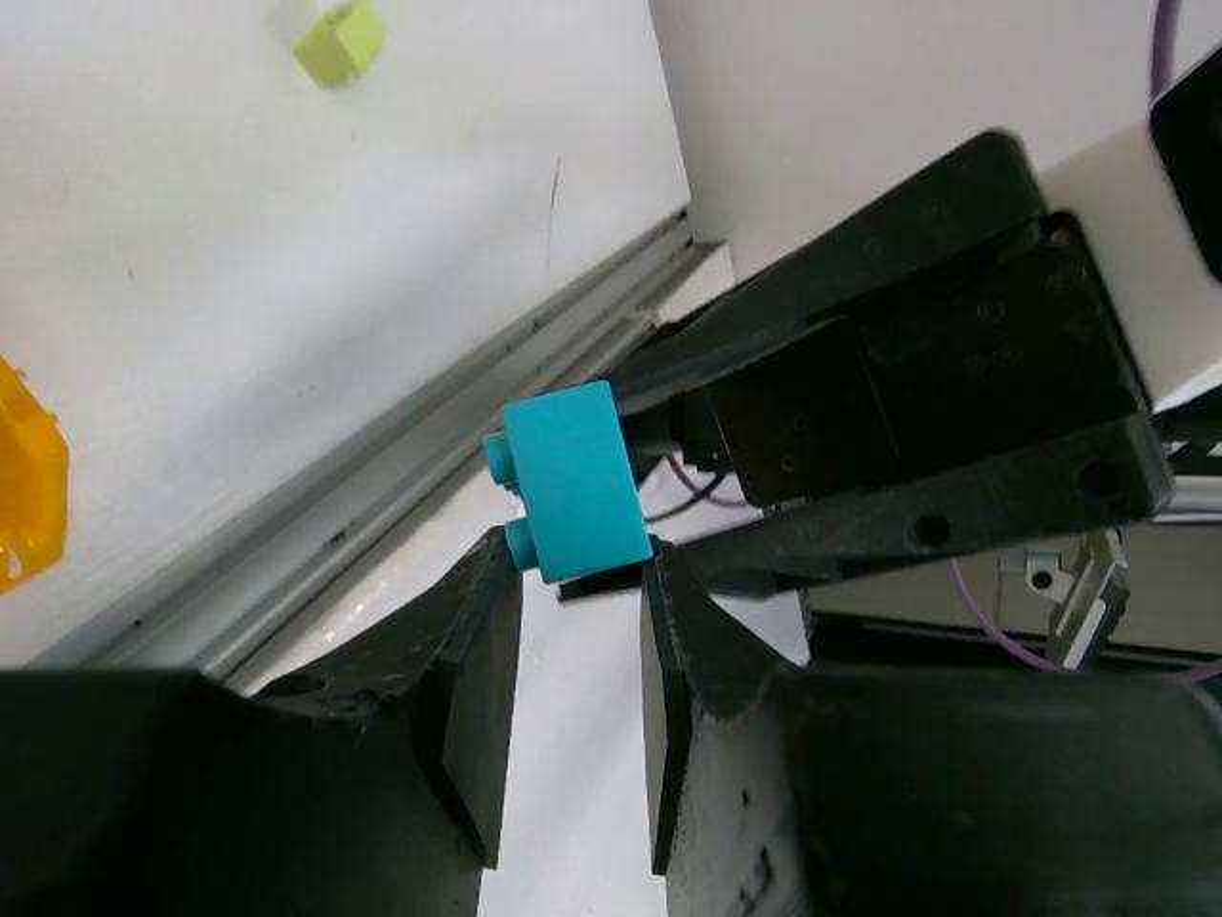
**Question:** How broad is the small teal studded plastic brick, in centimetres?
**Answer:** ~1.9 cm

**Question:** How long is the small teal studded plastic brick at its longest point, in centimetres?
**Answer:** ~3.1 cm

